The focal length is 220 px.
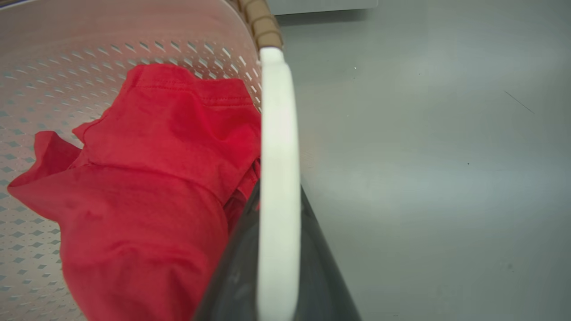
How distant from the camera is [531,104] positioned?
189mm
